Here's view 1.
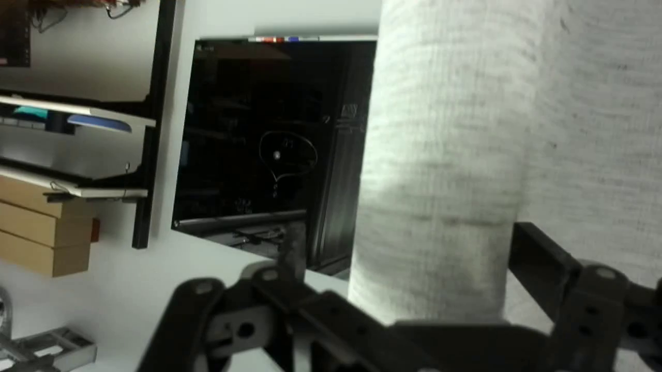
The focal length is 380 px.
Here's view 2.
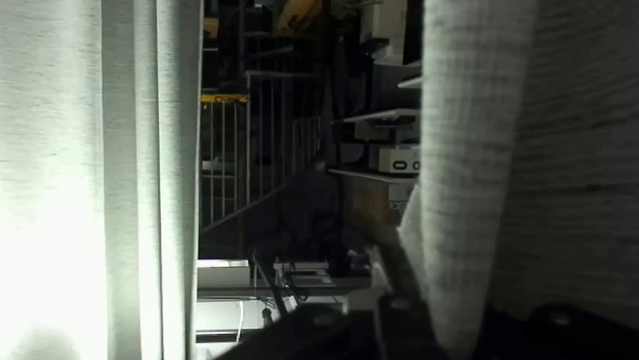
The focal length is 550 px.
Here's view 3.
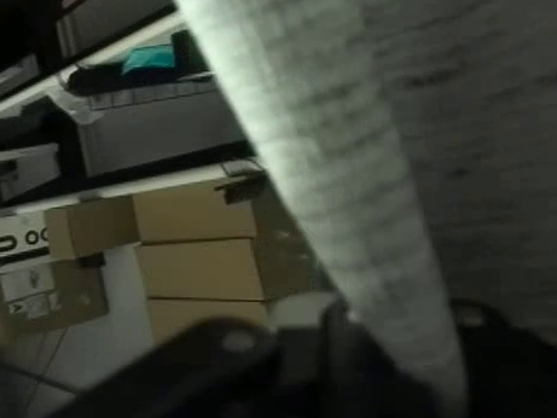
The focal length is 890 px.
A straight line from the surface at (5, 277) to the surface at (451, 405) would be 3.06 meters long.
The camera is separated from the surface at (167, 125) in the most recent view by 2.59 meters.
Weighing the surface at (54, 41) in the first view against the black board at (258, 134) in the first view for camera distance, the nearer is the black board at (258, 134) in the first view.
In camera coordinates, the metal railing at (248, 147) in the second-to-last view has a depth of 4.70 meters.
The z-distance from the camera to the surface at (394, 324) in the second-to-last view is 0.12 meters.
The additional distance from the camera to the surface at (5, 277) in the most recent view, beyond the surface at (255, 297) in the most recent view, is 0.90 meters.
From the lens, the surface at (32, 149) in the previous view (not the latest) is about 1.19 meters away.
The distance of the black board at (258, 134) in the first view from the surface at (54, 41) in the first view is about 1.38 meters.
